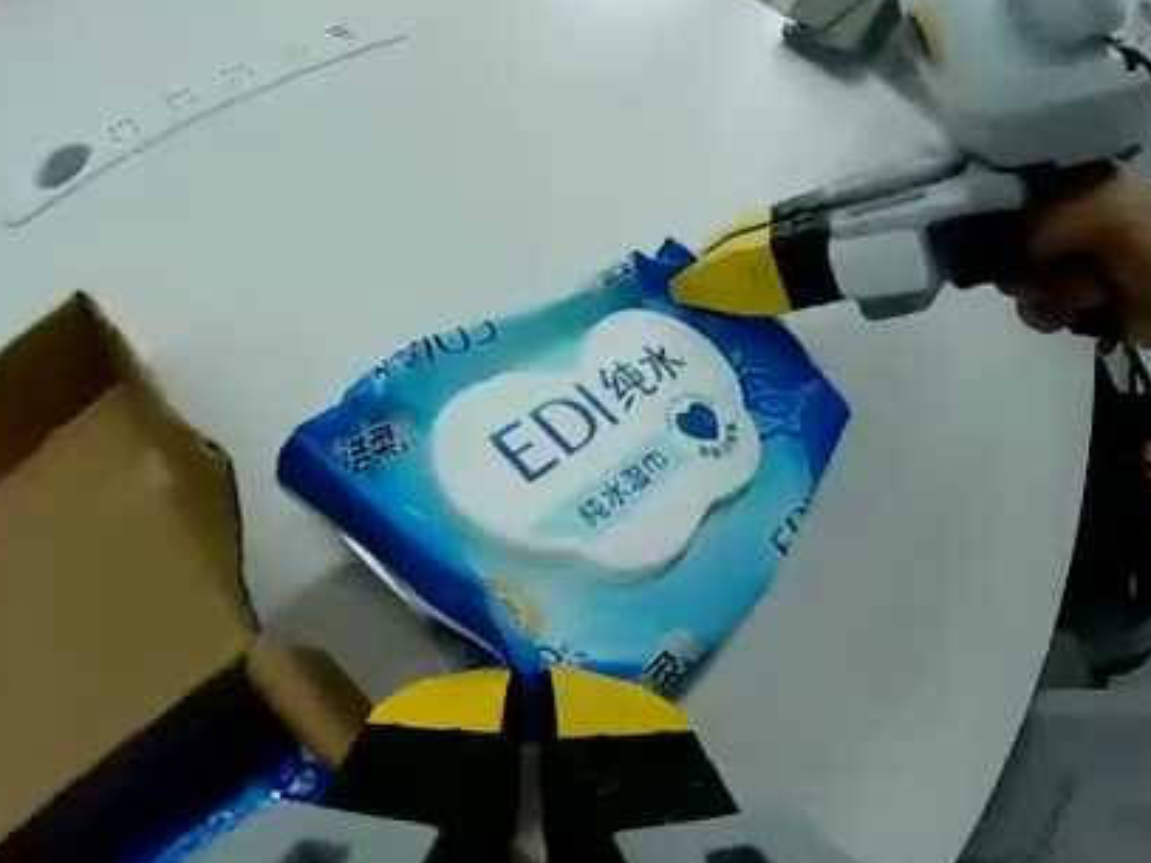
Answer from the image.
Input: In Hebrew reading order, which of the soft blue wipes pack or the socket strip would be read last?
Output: the socket strip
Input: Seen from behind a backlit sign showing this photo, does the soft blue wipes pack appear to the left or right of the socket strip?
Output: left
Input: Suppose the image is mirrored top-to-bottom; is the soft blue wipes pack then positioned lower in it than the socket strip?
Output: no
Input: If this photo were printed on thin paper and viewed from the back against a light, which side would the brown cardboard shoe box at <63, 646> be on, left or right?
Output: right
